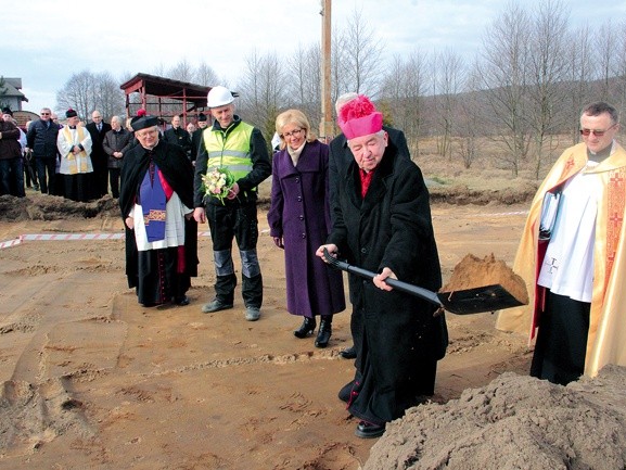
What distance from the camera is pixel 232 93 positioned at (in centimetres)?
606

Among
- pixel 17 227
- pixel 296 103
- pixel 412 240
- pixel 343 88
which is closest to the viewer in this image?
pixel 412 240

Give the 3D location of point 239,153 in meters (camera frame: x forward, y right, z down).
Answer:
(5.91, -0.70, -0.78)

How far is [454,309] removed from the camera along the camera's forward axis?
311cm

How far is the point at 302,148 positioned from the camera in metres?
5.27

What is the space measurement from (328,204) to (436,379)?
5.57 feet

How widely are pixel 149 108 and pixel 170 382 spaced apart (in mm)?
25171

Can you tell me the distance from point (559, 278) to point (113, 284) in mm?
5311

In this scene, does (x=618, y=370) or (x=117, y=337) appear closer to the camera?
(x=618, y=370)

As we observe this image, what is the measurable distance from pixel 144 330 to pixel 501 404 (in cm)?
391

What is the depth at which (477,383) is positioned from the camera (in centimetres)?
457

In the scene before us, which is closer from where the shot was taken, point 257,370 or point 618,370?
point 618,370

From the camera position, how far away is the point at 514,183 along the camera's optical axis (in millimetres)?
17122

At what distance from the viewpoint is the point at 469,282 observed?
11.2 feet

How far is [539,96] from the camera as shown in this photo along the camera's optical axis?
829 inches

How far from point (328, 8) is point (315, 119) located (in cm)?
1456

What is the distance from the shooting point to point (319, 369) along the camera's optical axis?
4.87 m

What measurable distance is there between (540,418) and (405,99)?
30.8 meters

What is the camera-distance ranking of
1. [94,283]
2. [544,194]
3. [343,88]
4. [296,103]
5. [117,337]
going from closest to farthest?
[544,194] < [117,337] < [94,283] < [343,88] < [296,103]

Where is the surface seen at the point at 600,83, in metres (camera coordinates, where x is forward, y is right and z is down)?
(23.04, 10.72, -5.66)

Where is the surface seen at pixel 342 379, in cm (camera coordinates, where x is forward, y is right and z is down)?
(467, 22, 109)

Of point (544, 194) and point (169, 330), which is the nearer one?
point (544, 194)

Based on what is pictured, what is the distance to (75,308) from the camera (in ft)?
21.2
